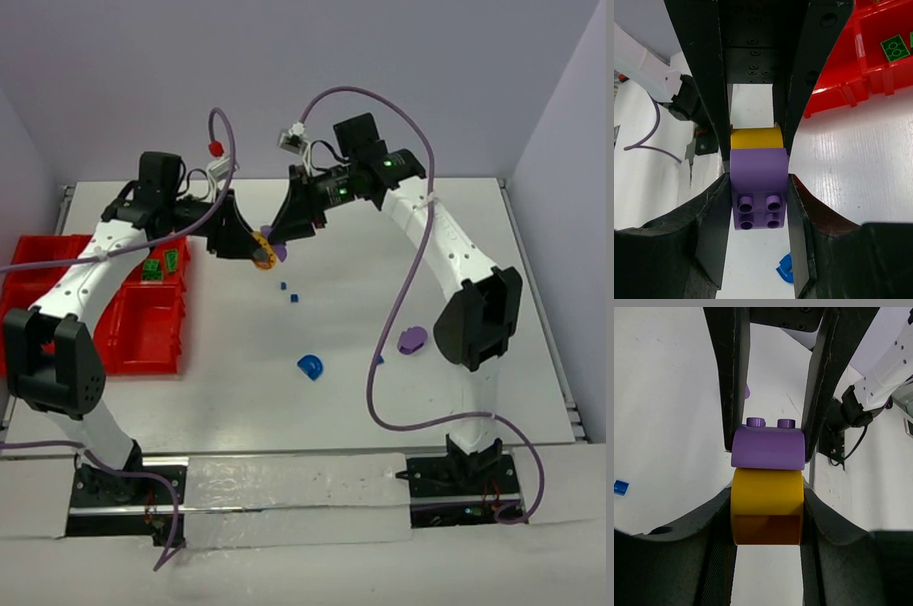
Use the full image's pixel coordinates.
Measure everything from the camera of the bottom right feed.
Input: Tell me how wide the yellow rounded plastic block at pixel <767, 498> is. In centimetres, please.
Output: approx. 3.1 cm
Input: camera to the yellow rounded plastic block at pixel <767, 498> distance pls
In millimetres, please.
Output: approx. 106 mm
